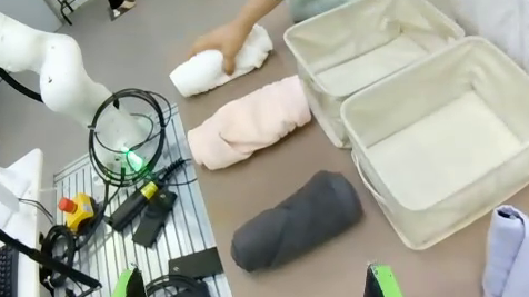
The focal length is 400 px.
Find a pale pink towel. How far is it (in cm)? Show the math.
Pixel: (248, 125)
Opposite edges: (193, 153), (305, 96)
Size in the image = √((305 - 193)² + (153 - 96)²) = 126 px
Real size ≈ 23.3 cm
Distance from the camera = focal length × real size / size in the image = 400 × 23.3 / 126 = 74.0 cm
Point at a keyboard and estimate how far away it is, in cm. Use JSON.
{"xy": [0, 291], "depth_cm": 90.3}
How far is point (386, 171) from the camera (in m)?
0.657
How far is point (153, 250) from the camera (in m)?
0.919
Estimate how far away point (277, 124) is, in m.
0.728
